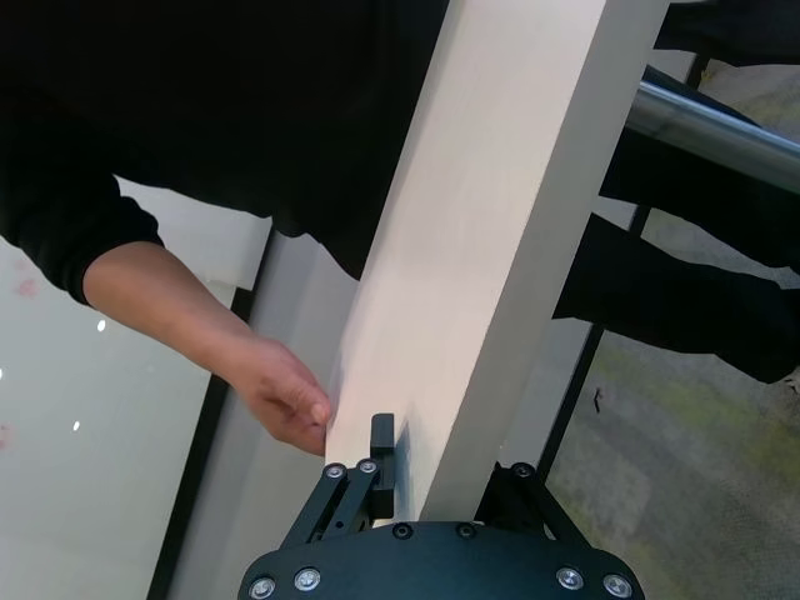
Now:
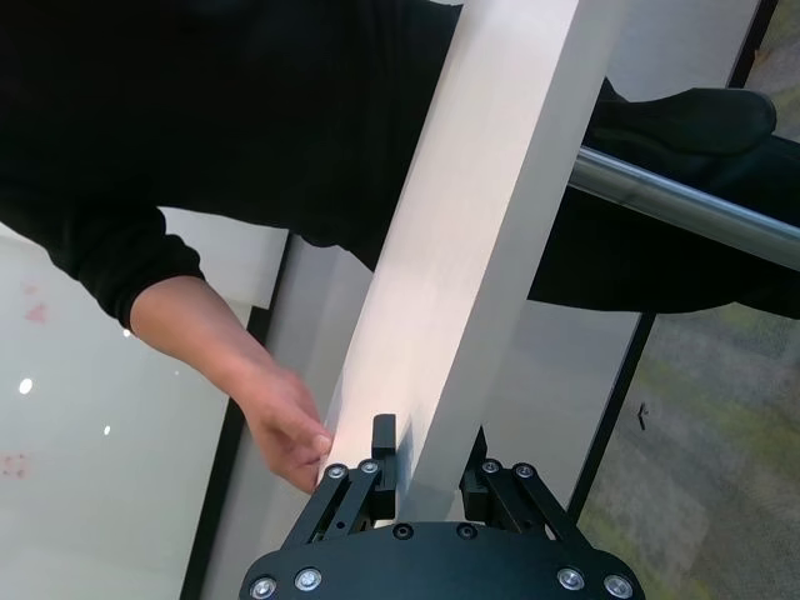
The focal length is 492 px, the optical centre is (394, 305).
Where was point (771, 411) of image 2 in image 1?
[705, 387]
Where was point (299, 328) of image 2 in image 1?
[280, 310]
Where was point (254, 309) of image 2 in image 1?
[238, 290]
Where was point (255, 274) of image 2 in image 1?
[240, 257]
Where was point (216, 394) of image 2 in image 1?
[195, 377]
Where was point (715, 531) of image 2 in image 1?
[656, 497]
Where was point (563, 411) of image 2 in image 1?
[526, 397]
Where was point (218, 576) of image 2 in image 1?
[193, 552]
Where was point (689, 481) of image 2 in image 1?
[636, 455]
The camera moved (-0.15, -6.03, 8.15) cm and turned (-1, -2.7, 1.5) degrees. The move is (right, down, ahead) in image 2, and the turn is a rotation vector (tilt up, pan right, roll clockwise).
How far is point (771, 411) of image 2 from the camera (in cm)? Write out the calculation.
In image 1: (705, 387)
Lens distortion: small
Corrected for the turn = (705, 387) rotated by (1, 2.7, -1.5) degrees = (740, 372)
Shift in y = 372 - 411 = -39 px
Pixels from centre = 372 - 305 = 67 px
Depth = (focal length * move down - pixels from centre * move ahead) / shift = (492 * (-6.03) - 67 * 8.15) / (-39) = (-2966.76 - 546.05) / (-39) = -3512.81 / (-39) = 90.1 cm
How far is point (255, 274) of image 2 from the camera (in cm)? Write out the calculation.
In image 1: (240, 257)
Lens distortion: small
Corrected for the turn = (240, 257) rotated by (1, 2.7, -1.5) degrees = (264, 253)
Shift in y = 253 - 274 = -21 px
Pixels from centre = 253 - 305 = -52 px
Depth = (focal length * move down - pixels from centre * move ahead) / shift = (492 * (-6.03) - (-52) * 8.15) / (-21) = (-2966.76 - (-423.8)) / (-21) = -2542.96 / (-21) = 121.1 cm
